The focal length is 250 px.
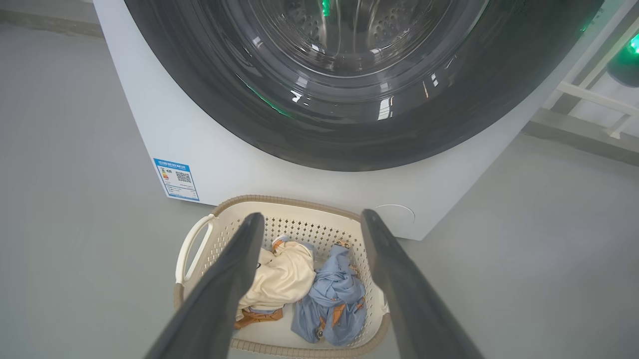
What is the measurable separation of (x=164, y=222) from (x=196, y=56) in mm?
347

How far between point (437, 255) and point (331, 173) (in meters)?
0.326

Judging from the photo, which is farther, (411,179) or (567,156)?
(567,156)

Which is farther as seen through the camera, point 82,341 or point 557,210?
point 557,210

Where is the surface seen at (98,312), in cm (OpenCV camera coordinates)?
(-33.2, 20.6, 35.6)

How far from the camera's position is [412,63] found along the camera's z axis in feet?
1.002

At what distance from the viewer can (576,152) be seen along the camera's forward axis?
104.1 cm

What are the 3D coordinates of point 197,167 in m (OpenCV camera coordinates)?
(-0.214, -0.014, 0.433)

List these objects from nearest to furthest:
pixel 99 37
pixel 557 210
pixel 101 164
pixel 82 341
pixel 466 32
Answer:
pixel 466 32 < pixel 82 341 < pixel 101 164 < pixel 557 210 < pixel 99 37

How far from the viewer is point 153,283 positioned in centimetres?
40.1

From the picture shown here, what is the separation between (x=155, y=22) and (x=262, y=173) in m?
0.251

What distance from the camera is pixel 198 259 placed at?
33.5 cm

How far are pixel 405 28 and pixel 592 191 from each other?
3.529 feet

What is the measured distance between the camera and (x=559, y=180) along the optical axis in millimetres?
860

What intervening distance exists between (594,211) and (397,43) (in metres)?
0.977

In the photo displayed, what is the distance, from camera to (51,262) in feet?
1.270

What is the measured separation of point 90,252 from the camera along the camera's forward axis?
1.359 feet

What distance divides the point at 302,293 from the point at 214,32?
1.177 ft

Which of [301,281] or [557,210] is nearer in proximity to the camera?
[301,281]

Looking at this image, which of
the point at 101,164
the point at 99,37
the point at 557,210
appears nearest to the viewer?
the point at 101,164

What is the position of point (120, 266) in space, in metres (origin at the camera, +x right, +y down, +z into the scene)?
(-0.336, 0.154, 0.409)

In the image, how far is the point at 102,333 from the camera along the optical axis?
34.0 centimetres

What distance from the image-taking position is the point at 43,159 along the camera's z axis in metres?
0.526
